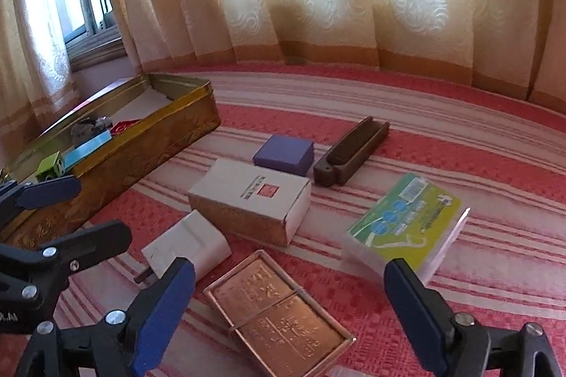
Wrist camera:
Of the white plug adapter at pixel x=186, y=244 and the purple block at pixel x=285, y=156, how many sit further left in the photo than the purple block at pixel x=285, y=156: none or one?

one

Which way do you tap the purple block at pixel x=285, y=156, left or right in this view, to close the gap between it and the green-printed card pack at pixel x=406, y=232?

right

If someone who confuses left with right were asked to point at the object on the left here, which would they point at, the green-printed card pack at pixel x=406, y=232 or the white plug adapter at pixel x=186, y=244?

the green-printed card pack

